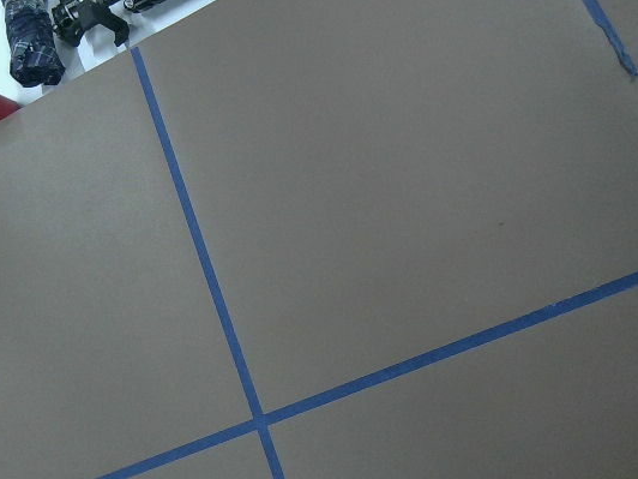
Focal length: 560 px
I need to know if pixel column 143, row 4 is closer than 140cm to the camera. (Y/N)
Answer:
Y
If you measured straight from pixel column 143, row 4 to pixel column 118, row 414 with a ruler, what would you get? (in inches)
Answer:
18.6
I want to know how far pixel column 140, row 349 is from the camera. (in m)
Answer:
0.535
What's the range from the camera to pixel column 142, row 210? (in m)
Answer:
0.551
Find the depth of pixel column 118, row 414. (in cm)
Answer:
53.4
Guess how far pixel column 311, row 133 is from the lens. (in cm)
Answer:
51.5
